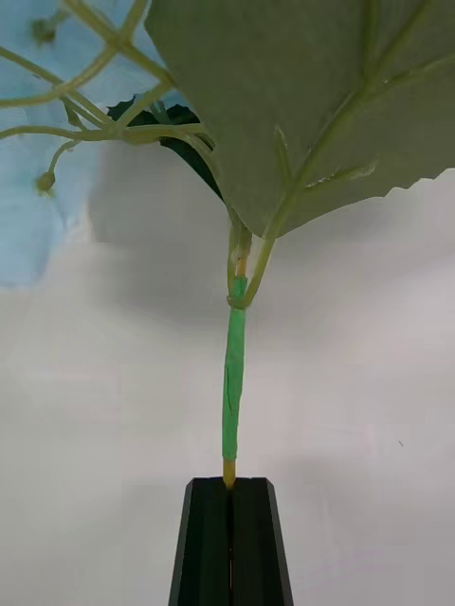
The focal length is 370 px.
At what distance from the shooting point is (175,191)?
0.523ft

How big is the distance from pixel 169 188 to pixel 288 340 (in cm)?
8.2

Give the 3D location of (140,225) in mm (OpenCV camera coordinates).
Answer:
(-35, -34, 161)

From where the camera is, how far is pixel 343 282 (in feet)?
0.495

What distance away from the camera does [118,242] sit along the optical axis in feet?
0.530

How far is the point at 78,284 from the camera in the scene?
0.535ft

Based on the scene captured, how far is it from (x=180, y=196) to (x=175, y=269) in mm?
31

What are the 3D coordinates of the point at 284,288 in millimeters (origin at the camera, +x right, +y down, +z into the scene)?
(25, -7, 153)

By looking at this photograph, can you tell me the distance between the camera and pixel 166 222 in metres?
0.160

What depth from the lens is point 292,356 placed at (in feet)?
0.502

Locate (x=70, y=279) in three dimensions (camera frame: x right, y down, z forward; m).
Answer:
(-0.067, -0.011, 0.163)

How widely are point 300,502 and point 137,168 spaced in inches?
6.20

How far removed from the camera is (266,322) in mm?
154

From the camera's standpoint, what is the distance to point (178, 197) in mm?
159

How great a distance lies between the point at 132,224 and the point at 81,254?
0.085 feet

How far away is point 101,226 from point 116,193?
1.6cm

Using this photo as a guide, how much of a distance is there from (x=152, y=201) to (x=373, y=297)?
10.1 centimetres

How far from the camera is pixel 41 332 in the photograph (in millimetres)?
165
